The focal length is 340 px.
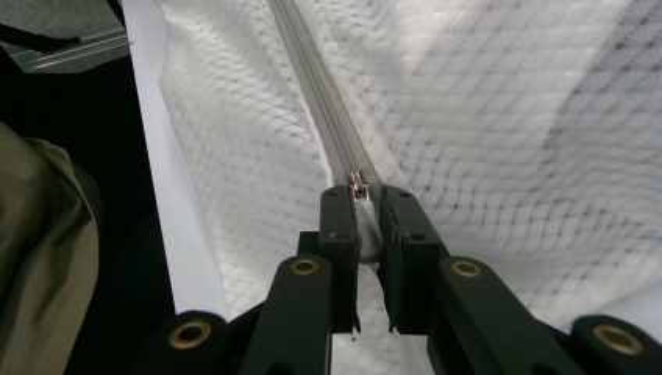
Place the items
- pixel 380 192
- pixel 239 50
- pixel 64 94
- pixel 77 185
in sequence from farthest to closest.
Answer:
pixel 64 94 > pixel 77 185 > pixel 239 50 > pixel 380 192

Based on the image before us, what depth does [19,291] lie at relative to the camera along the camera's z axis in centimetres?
24.9

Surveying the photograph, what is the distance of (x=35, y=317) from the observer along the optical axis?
245 millimetres

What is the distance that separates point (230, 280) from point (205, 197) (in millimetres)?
42

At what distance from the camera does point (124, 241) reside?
0.296 m

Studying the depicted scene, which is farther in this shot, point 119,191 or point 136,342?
point 119,191

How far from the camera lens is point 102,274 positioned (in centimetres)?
27.9

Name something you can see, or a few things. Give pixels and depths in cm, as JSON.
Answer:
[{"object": "closed zipper", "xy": [316, 86], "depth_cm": 13.5}]

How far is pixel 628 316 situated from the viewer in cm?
12.3

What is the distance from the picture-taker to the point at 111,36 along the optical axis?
3.693 feet

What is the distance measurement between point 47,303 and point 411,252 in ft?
0.986

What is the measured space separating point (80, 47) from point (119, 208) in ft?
3.712

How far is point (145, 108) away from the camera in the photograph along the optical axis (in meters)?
0.205

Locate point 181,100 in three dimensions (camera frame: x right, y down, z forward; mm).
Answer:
(-75, -44, 170)

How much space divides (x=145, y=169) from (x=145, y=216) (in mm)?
48

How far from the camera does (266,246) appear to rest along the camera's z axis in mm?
139

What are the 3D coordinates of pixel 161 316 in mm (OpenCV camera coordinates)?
(-133, 102, 266)

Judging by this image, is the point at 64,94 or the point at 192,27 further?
the point at 64,94
